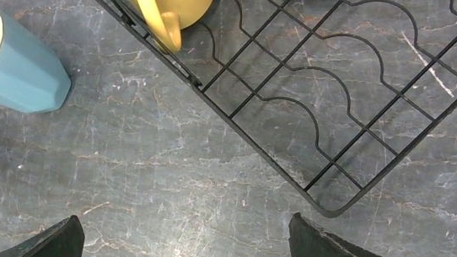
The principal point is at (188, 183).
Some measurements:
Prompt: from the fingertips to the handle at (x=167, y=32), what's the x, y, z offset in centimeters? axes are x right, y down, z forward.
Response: [-1.6, -14.3, 15.4]

